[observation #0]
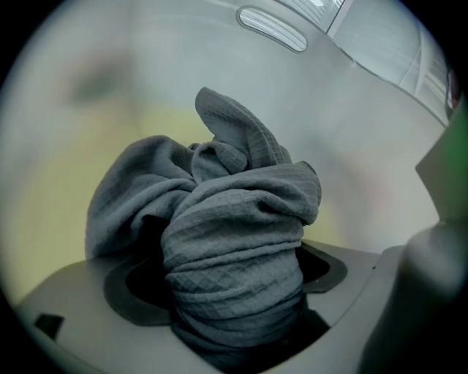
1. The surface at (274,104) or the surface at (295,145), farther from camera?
surface at (295,145)
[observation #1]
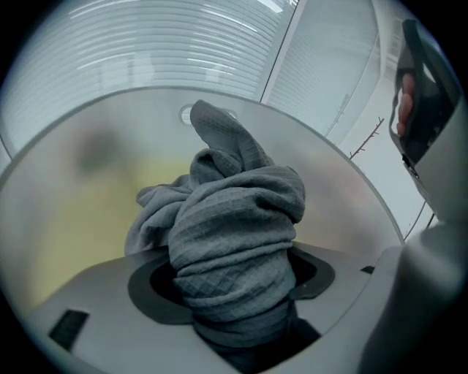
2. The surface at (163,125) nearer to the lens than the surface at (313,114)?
yes
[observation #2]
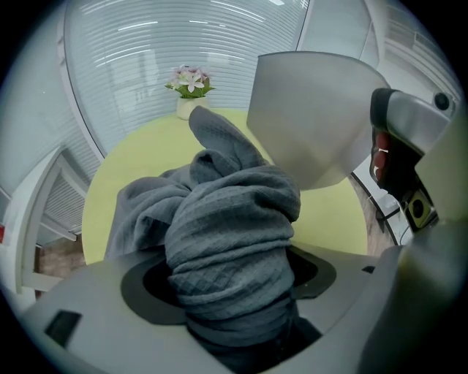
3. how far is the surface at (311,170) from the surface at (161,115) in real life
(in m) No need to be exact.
0.62
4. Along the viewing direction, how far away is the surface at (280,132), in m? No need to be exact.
0.21
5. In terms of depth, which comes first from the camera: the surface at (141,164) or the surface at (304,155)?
surface at (304,155)
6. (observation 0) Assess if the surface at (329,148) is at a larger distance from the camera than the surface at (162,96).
yes
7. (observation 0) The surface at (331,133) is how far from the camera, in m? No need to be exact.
0.56
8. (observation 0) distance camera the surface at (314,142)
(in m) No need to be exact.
0.58
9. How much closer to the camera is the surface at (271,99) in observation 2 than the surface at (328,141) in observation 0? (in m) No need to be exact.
0.35
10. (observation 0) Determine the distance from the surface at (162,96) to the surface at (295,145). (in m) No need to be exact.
0.69
